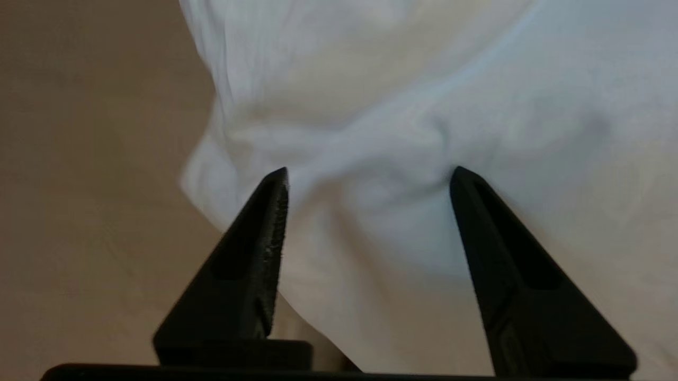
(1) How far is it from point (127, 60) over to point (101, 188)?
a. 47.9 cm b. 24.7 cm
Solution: b
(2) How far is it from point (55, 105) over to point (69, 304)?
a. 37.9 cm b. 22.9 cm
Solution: a
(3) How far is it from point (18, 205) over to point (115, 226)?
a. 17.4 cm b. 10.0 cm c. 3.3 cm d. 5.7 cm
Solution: a
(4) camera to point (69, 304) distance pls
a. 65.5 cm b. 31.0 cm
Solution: a
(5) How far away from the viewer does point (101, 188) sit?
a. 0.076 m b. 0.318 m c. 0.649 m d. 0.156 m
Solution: c
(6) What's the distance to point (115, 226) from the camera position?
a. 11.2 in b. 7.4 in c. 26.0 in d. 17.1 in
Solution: c
